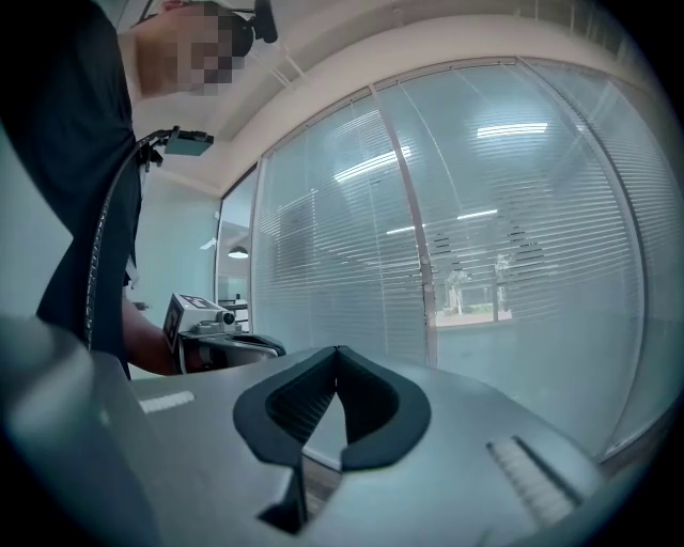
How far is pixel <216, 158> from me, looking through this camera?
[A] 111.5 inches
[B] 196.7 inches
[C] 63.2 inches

[C] 63.2 inches

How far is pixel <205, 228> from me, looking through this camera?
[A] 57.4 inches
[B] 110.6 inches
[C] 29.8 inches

[A] 57.4 inches

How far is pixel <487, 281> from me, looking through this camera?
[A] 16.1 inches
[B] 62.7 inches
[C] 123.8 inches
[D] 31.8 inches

[A] 16.1 inches

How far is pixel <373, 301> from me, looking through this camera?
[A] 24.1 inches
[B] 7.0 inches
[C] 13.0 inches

[A] 24.1 inches

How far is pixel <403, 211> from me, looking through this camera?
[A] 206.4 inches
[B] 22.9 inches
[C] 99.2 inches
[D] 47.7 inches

[B] 22.9 inches

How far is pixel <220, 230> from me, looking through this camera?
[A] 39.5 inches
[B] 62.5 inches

[B] 62.5 inches

